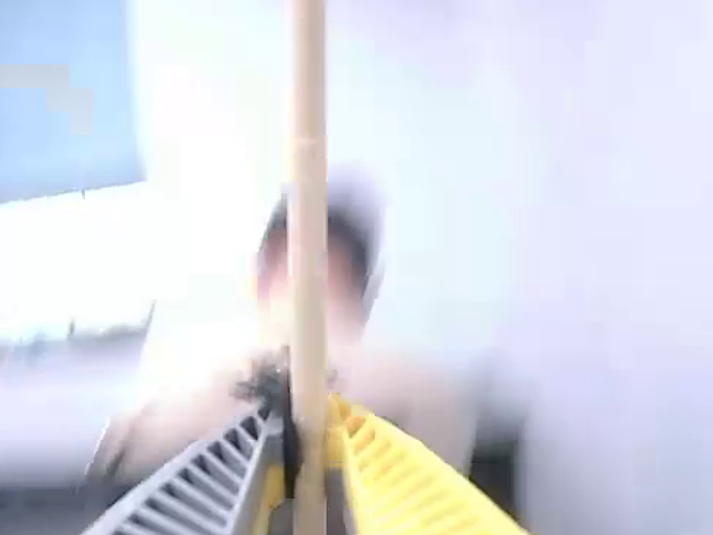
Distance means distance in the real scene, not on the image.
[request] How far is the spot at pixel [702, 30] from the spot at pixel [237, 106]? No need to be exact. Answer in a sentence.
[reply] They're about 4 feet apart.
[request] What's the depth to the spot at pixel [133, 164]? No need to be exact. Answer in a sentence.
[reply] The depth is 7 feet.
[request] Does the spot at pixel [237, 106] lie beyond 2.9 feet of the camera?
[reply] Yes
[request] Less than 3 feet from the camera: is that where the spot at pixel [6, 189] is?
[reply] No
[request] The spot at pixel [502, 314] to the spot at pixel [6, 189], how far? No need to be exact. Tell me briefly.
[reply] roughly 5 feet
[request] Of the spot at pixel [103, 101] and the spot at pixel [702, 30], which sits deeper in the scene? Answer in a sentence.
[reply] The spot at pixel [103, 101] is further.
